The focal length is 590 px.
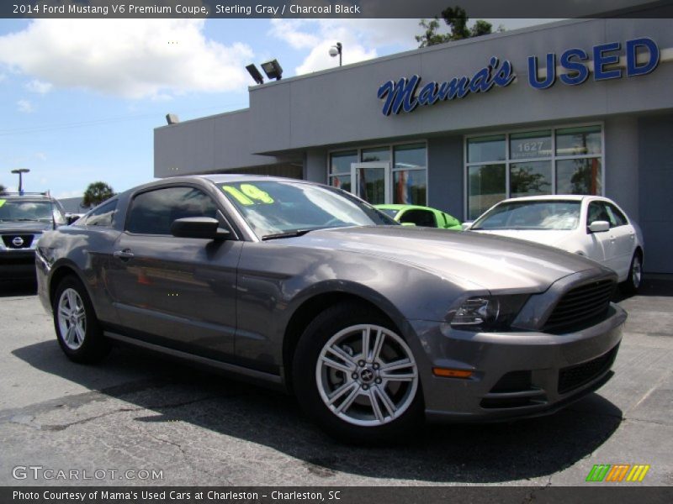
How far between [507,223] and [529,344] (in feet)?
17.8

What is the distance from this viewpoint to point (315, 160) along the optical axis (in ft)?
54.0

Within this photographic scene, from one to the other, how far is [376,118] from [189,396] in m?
11.2

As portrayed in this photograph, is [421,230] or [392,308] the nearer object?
[392,308]

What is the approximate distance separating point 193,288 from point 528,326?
81.3 inches

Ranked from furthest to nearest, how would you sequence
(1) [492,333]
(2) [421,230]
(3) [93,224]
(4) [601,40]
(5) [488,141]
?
(5) [488,141]
(4) [601,40]
(3) [93,224]
(2) [421,230]
(1) [492,333]

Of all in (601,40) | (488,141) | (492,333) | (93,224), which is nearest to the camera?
(492,333)

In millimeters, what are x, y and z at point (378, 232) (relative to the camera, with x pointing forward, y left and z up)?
(3723, -261, 124)

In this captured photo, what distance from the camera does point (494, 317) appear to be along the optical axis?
2799 millimetres

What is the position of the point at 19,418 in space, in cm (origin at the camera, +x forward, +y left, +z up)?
(365, 195, -103)

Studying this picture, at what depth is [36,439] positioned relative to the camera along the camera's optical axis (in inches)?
130

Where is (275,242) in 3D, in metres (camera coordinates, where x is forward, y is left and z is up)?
(3.54, 0.36, 0.06)

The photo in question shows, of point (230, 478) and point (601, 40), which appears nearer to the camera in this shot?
point (230, 478)

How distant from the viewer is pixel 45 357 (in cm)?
528

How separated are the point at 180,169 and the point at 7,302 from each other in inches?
575

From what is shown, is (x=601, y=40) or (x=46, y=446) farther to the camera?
(x=601, y=40)

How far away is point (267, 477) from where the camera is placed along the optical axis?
2.78 meters

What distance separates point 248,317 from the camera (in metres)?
3.45

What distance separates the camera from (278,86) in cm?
1639

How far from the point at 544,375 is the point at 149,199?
10.5ft

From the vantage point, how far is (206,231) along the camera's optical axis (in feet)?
11.9

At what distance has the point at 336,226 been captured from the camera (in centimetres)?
397

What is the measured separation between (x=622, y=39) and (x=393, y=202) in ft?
20.6
